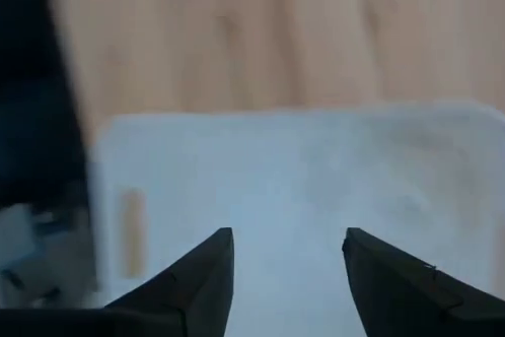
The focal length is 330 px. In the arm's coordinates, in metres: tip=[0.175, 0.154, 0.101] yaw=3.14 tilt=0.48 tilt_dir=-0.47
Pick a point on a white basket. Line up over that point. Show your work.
White basket: at (319, 193)
Where the gripper would land: (352, 191)
Offset right in the image ≈ -0.021 m
Offset up in the image ≈ -0.003 m
Image right, in the arm's axes = (cos(yaw), sin(yaw)) = (cos(3.14), sin(3.14)) = (-1.000, 0.002)
Image up, in the arm's axes = (-sin(yaw), cos(yaw)) = (-0.002, -1.000)
Move = offset right × image right + offset up × image up = -0.021 × (-1.000, 0.002) + (-0.003) × (-0.002, -1.000) = (0.021, 0.003) m
Target = tip + move = (0.175, 0.154) + (0.021, 0.003) = (0.196, 0.157) m
Length of the move = √(0.021² + 0.003²) = 0.021 m
Lined up to begin with (within 0.02 m)? 0.021 ≥ 0.02, so no
